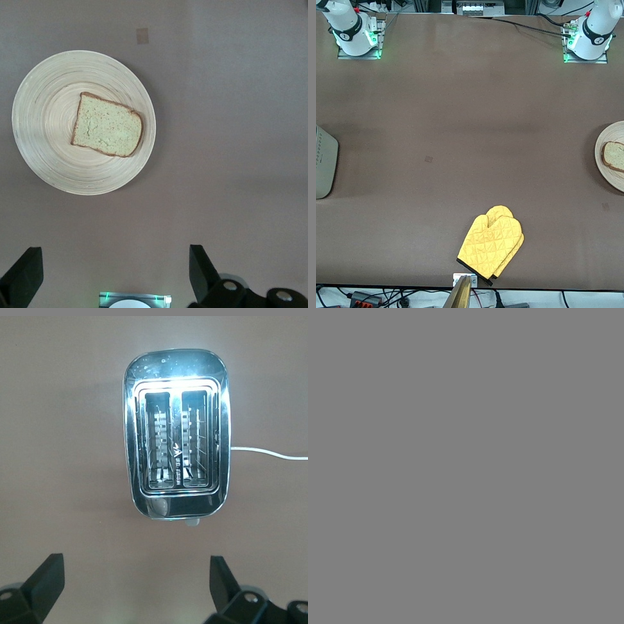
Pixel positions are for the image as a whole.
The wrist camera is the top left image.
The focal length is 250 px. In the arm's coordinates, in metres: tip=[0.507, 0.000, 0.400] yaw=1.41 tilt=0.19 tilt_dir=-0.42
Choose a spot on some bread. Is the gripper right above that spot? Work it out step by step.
Bread: at (106, 125)
Spot straight below the gripper: (136, 139)
Offset right in the image ≈ -0.061 m
Offset up in the image ≈ 0.029 m
Image right, in the arm's axes = (cos(yaw), sin(yaw)) = (cos(1.41), sin(1.41)) = (0.160, 0.987)
Image up, in the arm's axes = (-sin(yaw), cos(yaw)) = (-0.987, 0.160)
Move = offset right · image right + offset up · image up = -0.061 · (0.160, 0.987) + 0.029 · (-0.987, 0.160) = (-0.038, -0.056) m
New position = tip + move = (0.507, 0.000) + (-0.038, -0.056) = (0.469, -0.056) m
Length of the move = √((-0.038)² + (-0.056)²) = 0.068 m
Lined up (within 0.02 m)? 0.068 ≥ 0.02, so no
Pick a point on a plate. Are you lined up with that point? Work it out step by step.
Plate: at (44, 137)
Spot straight below the gripper: (136, 139)
Offset right in the image ≈ -0.204 m
Offset up in the image ≈ -0.001 m
Image right, in the arm's axes = (cos(yaw), sin(yaw)) = (cos(1.41), sin(1.41)) = (0.160, 0.987)
Image up, in the arm's axes = (-sin(yaw), cos(yaw)) = (-0.987, 0.160)
Move = offset right · image right + offset up · image up = -0.204 · (0.160, 0.987) + (-0.001) · (-0.987, 0.160) = (-0.032, -0.202) m
New position = tip + move = (0.507, 0.000) + (-0.032, -0.202) = (0.475, -0.202) m
Length of the move = √((-0.032)² + (-0.202)²) = 0.205 m
Lined up (within 0.02 m)? 0.205 ≥ 0.02, so no
